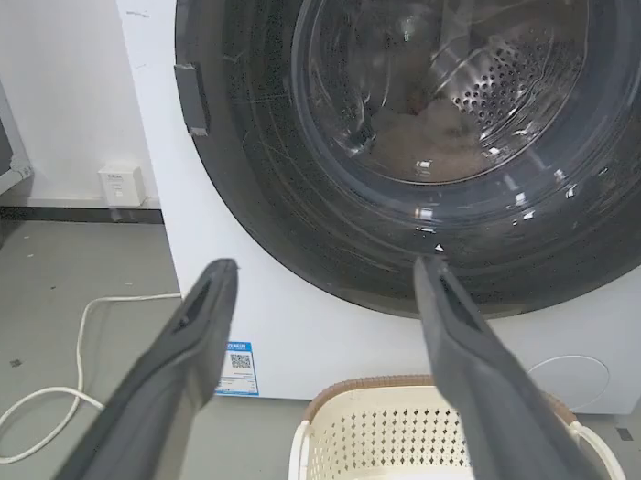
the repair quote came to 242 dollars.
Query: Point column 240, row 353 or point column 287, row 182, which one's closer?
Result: point column 287, row 182
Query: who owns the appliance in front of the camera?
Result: can't tell from the photo
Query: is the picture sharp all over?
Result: no, the gripper fingers up close are blurry and the rest is a bit soft.
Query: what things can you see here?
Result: washing machine, basket, cable, wall socket, gripper fingers
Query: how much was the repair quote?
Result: 242 dollars
